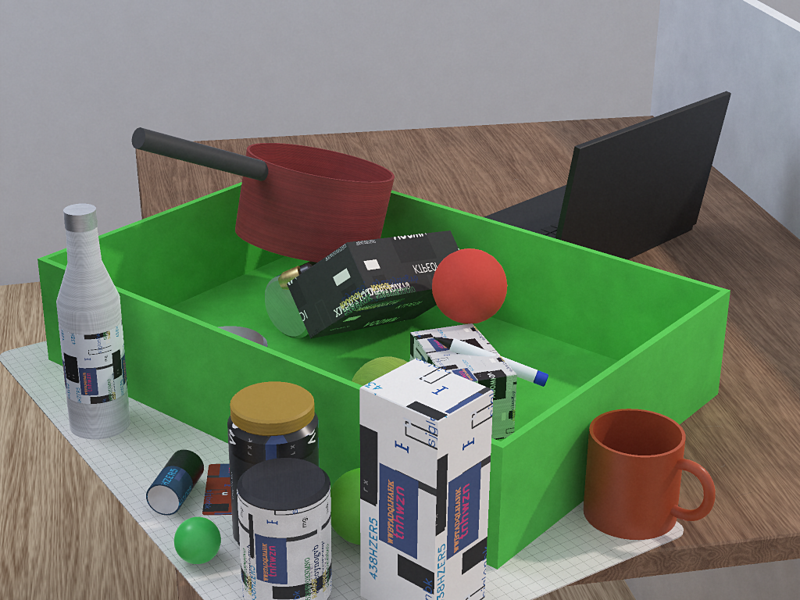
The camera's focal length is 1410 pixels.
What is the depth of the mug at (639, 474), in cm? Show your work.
True size ≈ 11.0 cm
Edges: (586, 470), (712, 480)
Size in the image = √((712 − 586)² + (480 − 470)²) = 126 px
Distance from the camera = focal length × true size ÷ size in the image = 1410 × 11.0 ÷ 126 = 123.1 cm
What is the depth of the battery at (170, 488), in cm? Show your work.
True size ≈ 6.7 cm
Edges: (155, 511), (194, 453)
Size in the image = √((194 − 155)² + (511 − 453)²) = 70 px
Distance from the camera = focal length × true size ÷ size in the image = 1410 × 6.7 ÷ 70 = 135.0 cm
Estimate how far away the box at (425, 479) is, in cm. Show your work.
True size ≈ 10.1 cm
Edges: (360, 479), (489, 479)
Size in the image = 489 − 360 = 129 px
Distance from the camera = focal length × true size ÷ size in the image = 1410 × 10.1 ÷ 129 = 110.4 cm
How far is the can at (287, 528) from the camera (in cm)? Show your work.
True size ≈ 7.2 cm
Edges: (239, 529), (330, 528)
Size in the image = √((330 − 239)² + (529 − 528)²) = 91 px
Distance from the camera = focal length × true size ÷ size in the image = 1410 × 7.2 ÷ 91 = 111.6 cm
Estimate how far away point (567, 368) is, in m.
1.520
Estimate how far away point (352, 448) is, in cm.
126.2
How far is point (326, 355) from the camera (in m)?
1.543
